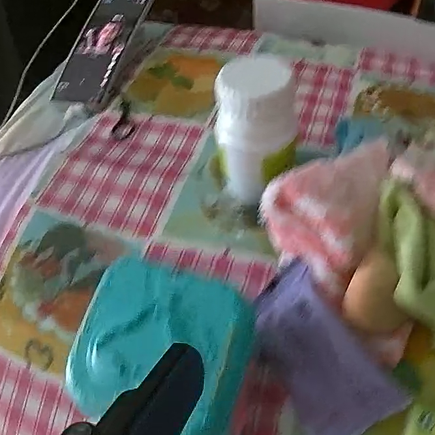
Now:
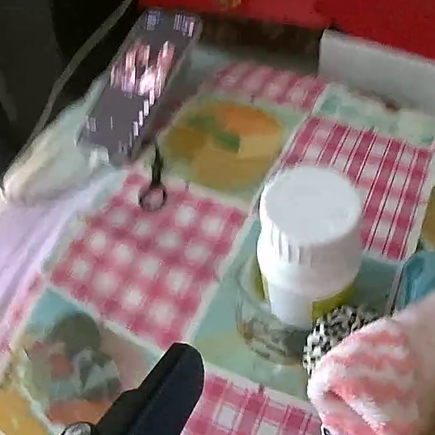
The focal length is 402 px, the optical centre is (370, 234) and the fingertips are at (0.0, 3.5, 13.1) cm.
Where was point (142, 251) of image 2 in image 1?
[117, 168]
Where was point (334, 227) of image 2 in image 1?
[275, 85]
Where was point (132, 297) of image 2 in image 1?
[110, 202]
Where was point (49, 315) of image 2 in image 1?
[38, 231]
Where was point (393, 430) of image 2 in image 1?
[333, 223]
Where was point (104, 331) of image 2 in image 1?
[88, 233]
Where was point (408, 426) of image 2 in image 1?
[345, 221]
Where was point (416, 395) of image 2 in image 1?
[350, 202]
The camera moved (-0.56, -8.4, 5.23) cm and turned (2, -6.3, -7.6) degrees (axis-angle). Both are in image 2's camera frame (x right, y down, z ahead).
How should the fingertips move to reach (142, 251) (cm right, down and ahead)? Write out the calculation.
Match in image 1: (117, 168)
Lens distortion: too large to triangulate
Depth by eye: about 26.1 cm
Right of the camera: about -16.7 cm
Down from the camera: about 1.2 cm
From the fingertips = (right, down, depth) - fingertips = (-16.7, 1.2, 26.1) - (0.0, 3.5, 13.1) = (-16.7, -2.3, 13.0) cm
Between the fingers? no
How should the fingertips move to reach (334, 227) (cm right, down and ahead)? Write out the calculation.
Match in image 1: (275, 85)
Lens distortion: too large to triangulate
Depth by eye: about 18.2 cm
Right of the camera = (x - centre x) * depth / focal length = (334 - 370) * 18.2 / 402 = -1.6 cm
Down from the camera = (y - centre y) * depth / focal length = (227 - 234) * 18.2 / 402 = -0.3 cm
From the fingertips = (right, down, depth) - fingertips = (-1.6, -0.3, 18.2) - (0.0, 3.5, 13.1) = (-1.6, -3.8, 5.1) cm
Between the fingers? no
